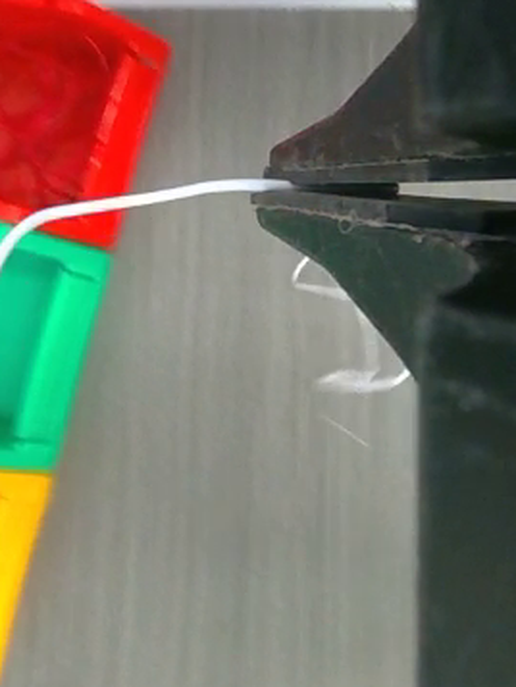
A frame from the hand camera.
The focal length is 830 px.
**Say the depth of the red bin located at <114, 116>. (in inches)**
16.9

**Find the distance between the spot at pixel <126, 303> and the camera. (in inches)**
18.9

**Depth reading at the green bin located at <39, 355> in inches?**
17.3

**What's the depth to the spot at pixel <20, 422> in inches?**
17.4

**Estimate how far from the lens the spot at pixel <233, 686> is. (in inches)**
19.2

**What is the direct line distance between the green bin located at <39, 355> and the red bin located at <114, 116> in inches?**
5.2

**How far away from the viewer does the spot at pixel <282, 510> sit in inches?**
18.9

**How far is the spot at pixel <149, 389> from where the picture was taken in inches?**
18.9

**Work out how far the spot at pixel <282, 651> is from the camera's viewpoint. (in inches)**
19.1

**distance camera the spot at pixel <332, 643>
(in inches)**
19.0

